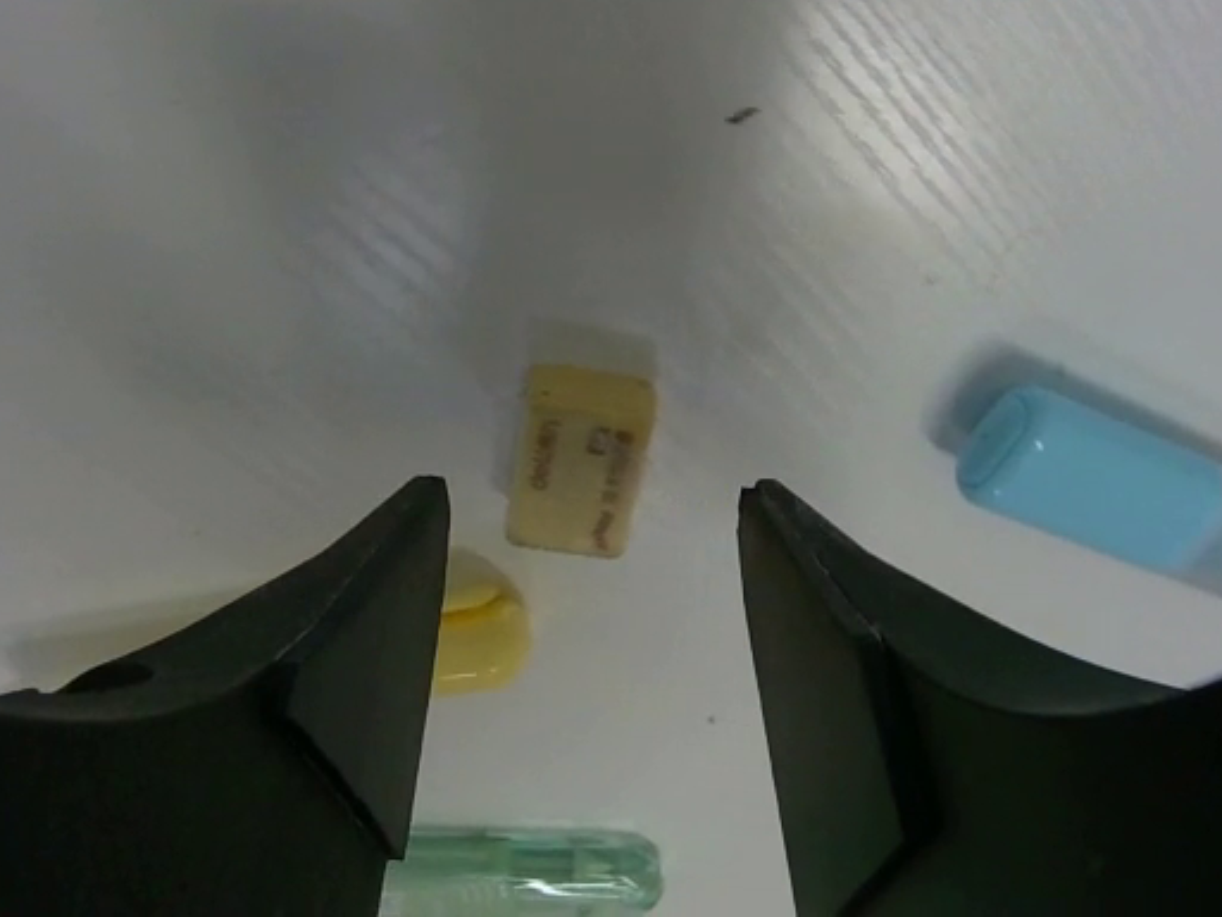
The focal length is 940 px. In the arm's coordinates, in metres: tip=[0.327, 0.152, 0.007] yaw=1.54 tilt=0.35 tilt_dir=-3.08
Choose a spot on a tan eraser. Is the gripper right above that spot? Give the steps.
Tan eraser: pixel (582, 458)
Spot straight below the gripper: (593, 445)
Offset right in the image ≈ -0.002 m
Offset up in the image ≈ -0.002 m
Image right, in the arm's axes = (cos(yaw), sin(yaw)) = (cos(1.54), sin(1.54)) = (0.031, 1.000)
Image up, in the arm's axes = (-sin(yaw), cos(yaw)) = (-1.000, 0.031)
Move = offset right × image right + offset up × image up = -0.002 × (0.031, 1.000) + (-0.002) × (-1.000, 0.031) = (0.002, -0.002) m
Target = tip + move = (0.327, 0.152) + (0.002, -0.002) = (0.329, 0.150) m
Distance to move = √(0.002² + (-0.002)²) = 0.003 m
Lined up (within 0.02 m)? 0.003 < 0.02, so yes
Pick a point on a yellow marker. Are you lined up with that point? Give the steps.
Yellow marker: pixel (468, 644)
Spot straight below the gripper: (593, 445)
Offset right in the image ≈ -0.026 m
Offset up in the image ≈ -0.048 m
Image right, in the arm's axes = (cos(yaw), sin(yaw)) = (cos(1.54), sin(1.54)) = (0.031, 1.000)
Image up, in the arm's axes = (-sin(yaw), cos(yaw)) = (-1.000, 0.031)
Move = offset right × image right + offset up × image up = -0.026 × (0.031, 1.000) + (-0.048) × (-1.000, 0.031) = (0.047, -0.027) m
Target = tip + move = (0.327, 0.152) + (0.047, -0.027) = (0.374, 0.125) m
Distance to move = √(0.047² + (-0.027)²) = 0.054 m
Lined up (within 0.02 m)? 0.054 ≥ 0.02, so no
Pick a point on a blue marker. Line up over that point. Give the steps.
Blue marker: pixel (1127, 489)
Spot straight below the gripper: (593, 445)
Offset right in the image ≈ 0.090 m
Offset up in the image ≈ -0.004 m
Image right, in the arm's axes = (cos(yaw), sin(yaw)) = (cos(1.54), sin(1.54)) = (0.031, 1.000)
Image up, in the arm's axes = (-sin(yaw), cos(yaw)) = (-1.000, 0.031)
Move = offset right × image right + offset up × image up = 0.090 × (0.031, 1.000) + (-0.004) × (-1.000, 0.031) = (0.007, 0.090) m
Target = tip + move = (0.327, 0.152) + (0.007, 0.090) = (0.334, 0.242) m
Distance to move = √(0.007² + 0.090²) = 0.090 m
Already lined up (within 0.02 m)? 0.090 ≥ 0.02, so no
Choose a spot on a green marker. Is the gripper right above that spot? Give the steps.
Green marker: pixel (532, 872)
Spot straight below the gripper: (593, 445)
Offset right in the image ≈ -0.017 m
Offset up in the image ≈ -0.135 m
Image right, in the arm's axes = (cos(yaw), sin(yaw)) = (cos(1.54), sin(1.54)) = (0.031, 1.000)
Image up, in the arm's axes = (-sin(yaw), cos(yaw)) = (-1.000, 0.031)
Move = offset right × image right + offset up × image up = -0.017 × (0.031, 1.000) + (-0.135) × (-1.000, 0.031) = (0.134, -0.021) m
Target = tip + move = (0.327, 0.152) + (0.134, -0.021) = (0.461, 0.131) m
Distance to move = √(0.134² + (-0.021)²) = 0.136 m
Lined up (within 0.02 m)? 0.136 ≥ 0.02, so no
